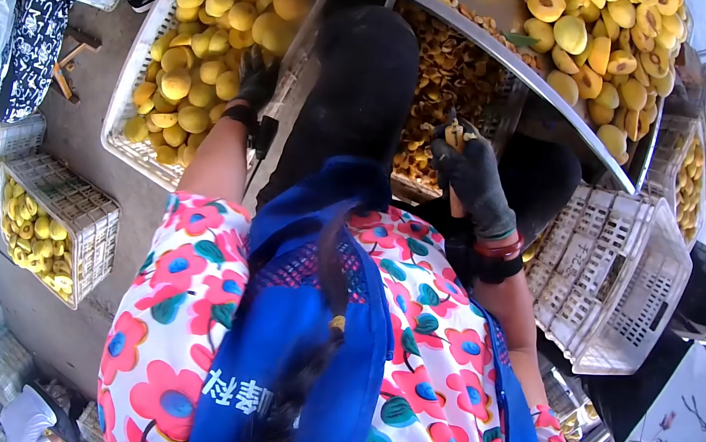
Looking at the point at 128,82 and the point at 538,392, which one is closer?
the point at 538,392

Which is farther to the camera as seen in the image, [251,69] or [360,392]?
[251,69]

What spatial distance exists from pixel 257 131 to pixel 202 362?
38.5 cm

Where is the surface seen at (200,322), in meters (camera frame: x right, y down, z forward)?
(-0.087, 0.061, 0.153)

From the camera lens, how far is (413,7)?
1.782ft

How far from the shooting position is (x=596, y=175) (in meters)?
0.823

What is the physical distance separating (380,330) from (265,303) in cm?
8.4

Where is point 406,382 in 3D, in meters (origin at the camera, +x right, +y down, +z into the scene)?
(0.041, 0.120, 0.199)

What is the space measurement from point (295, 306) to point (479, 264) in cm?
25.8

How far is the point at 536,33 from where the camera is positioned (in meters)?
0.357

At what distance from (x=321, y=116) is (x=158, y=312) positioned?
0.295 metres

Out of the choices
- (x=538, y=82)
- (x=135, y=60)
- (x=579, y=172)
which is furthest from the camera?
(x=135, y=60)

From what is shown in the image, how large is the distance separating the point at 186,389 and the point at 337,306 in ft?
0.375

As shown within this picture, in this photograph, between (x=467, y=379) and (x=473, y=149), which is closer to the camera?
(x=467, y=379)

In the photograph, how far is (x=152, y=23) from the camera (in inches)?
17.46

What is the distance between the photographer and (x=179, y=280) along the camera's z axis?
0.190m

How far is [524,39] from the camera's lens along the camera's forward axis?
37.6 centimetres

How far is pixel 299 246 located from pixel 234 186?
0.510ft

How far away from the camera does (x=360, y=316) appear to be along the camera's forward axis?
0.218 meters

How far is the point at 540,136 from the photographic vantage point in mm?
879

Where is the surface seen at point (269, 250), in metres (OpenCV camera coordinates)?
(-0.083, 0.030, 0.296)

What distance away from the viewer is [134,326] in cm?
14.6

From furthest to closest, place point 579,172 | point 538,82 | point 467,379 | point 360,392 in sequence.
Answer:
point 579,172, point 538,82, point 467,379, point 360,392
